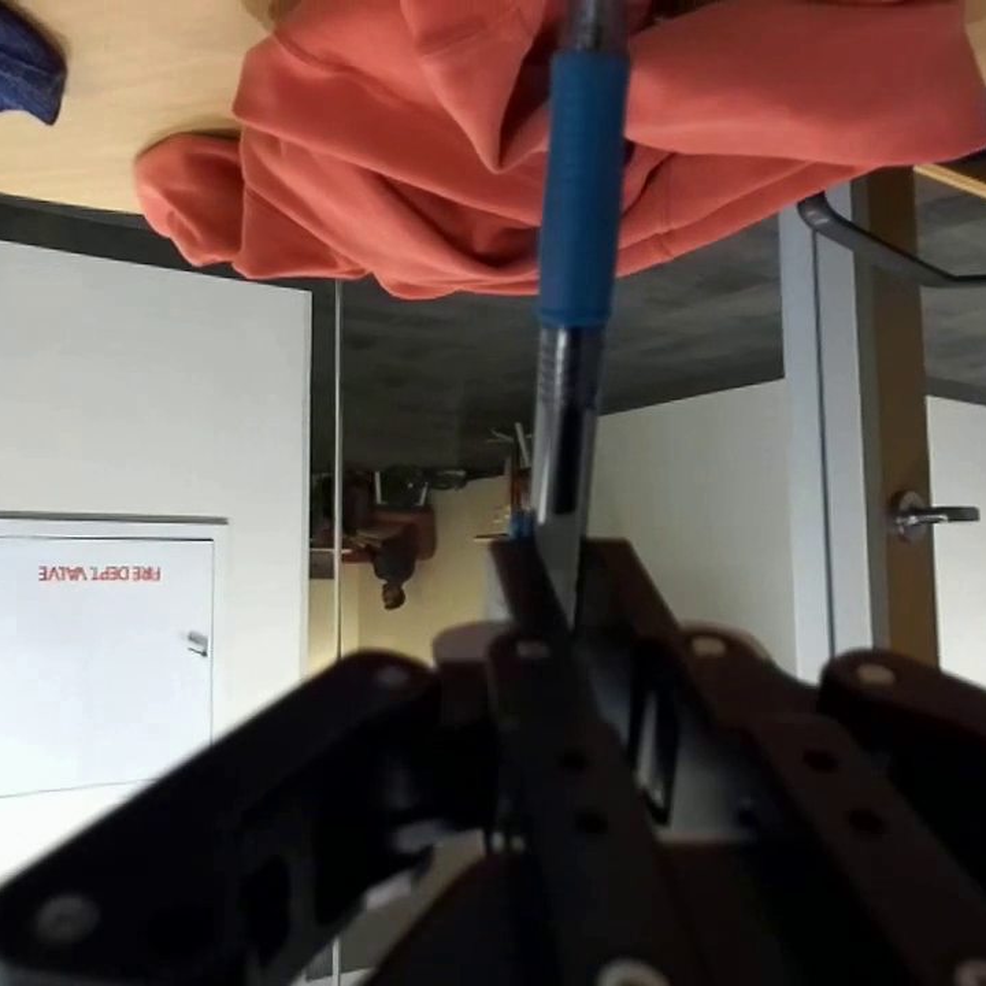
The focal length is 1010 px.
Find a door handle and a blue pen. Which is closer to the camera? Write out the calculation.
Door handle: at (918, 515), depth ≈ 168.3 cm
Blue pen: at (589, 70), depth ≈ 15.0 cm
Comparison: 15.0 < 168.3
Closer: blue pen
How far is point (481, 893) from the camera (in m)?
0.09
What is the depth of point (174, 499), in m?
3.04
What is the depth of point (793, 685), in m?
0.13
